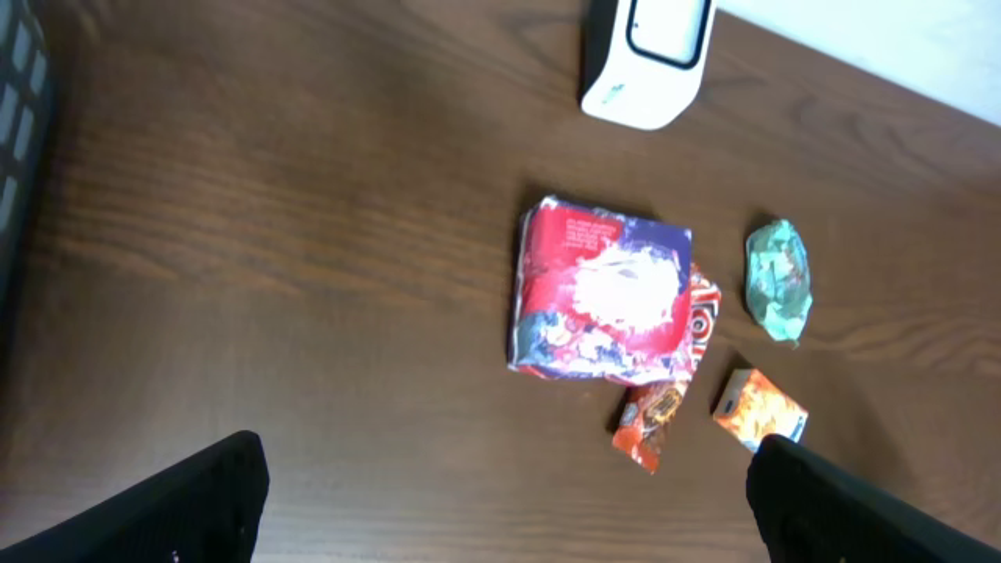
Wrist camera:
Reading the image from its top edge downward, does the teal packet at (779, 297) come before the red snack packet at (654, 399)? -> yes
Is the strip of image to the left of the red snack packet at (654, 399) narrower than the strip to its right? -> no
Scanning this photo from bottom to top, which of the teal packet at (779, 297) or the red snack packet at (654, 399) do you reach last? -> the teal packet
